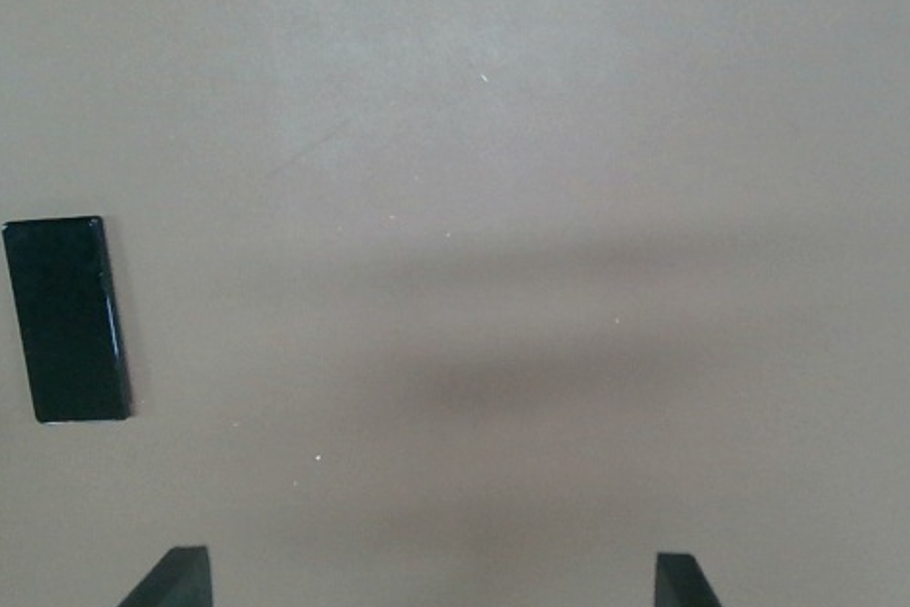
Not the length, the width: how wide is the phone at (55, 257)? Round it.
Maybe 0.08 meters.
